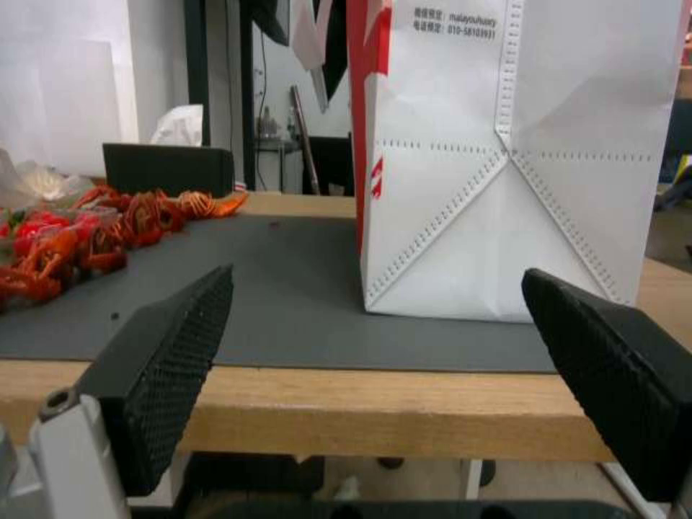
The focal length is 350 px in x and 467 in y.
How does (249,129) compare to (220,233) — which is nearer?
(220,233)

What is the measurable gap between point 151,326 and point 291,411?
10.0 cm

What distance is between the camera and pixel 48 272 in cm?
25.2

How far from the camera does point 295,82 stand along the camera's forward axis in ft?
8.761

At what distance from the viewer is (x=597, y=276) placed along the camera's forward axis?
9.80 inches

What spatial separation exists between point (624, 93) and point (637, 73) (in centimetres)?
1.1

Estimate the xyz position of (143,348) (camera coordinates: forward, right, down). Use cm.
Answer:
(7.7, -4.5, 1.5)

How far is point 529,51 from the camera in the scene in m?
0.228

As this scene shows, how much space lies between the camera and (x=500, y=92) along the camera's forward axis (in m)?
0.234

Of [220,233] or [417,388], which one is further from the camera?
[220,233]

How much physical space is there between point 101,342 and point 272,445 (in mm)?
129

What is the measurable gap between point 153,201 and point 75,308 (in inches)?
8.22

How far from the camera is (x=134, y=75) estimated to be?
776mm

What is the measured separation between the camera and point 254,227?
0.509 m

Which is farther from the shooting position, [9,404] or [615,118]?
[615,118]

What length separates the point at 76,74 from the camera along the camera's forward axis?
2.390ft

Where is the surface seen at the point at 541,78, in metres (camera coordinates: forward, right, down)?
(0.230, 0.134, -0.091)

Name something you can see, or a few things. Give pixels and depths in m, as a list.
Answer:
- takeout bag [504, 180]: 0.244 m
